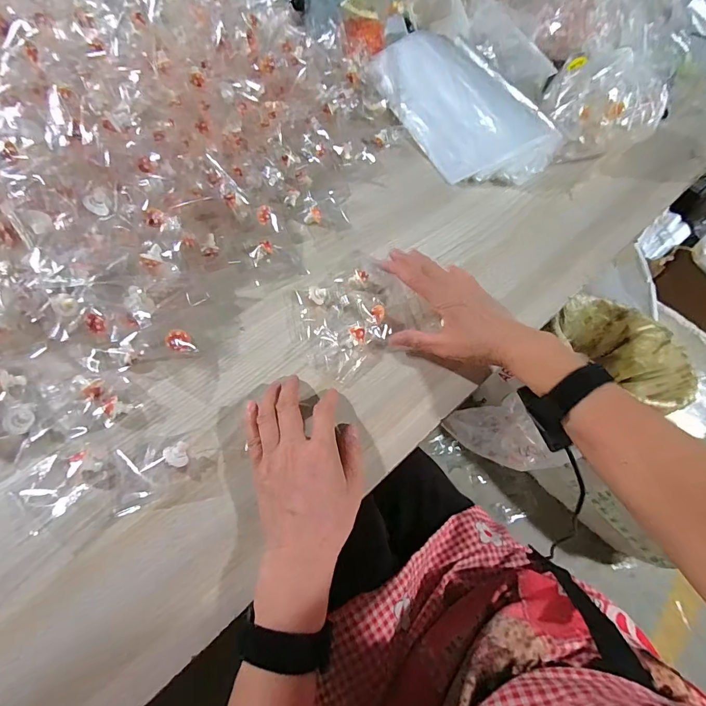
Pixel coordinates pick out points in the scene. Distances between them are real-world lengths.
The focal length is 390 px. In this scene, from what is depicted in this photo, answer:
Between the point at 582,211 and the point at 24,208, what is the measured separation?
674 mm

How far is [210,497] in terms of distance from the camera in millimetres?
334

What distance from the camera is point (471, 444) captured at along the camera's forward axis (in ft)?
2.393

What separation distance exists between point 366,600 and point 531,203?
558 millimetres

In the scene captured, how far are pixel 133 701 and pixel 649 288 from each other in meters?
0.949

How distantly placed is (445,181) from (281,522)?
0.519 metres

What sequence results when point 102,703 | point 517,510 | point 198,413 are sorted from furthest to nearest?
point 517,510 → point 198,413 → point 102,703

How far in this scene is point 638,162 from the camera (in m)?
0.674

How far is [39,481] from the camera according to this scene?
320mm

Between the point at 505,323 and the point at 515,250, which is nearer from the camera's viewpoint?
the point at 505,323

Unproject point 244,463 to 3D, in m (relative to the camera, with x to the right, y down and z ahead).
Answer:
(-0.097, 0.099, 0.352)

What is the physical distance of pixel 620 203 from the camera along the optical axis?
58.3cm

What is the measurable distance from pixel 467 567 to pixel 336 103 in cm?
67.0

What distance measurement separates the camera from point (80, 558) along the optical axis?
303mm

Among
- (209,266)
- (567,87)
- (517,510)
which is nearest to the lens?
(209,266)

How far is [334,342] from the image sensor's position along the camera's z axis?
414 mm

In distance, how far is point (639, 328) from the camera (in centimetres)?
53.1

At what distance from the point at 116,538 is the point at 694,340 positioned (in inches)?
54.42

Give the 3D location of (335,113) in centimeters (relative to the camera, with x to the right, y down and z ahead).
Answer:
(-2.7, -36.7, 60.3)

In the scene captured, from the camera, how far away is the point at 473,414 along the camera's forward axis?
71.5 centimetres

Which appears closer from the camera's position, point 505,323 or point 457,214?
point 505,323

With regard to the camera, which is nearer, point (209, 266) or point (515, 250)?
point (209, 266)

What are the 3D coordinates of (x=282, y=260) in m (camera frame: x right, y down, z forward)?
(-0.085, -0.111, 0.473)
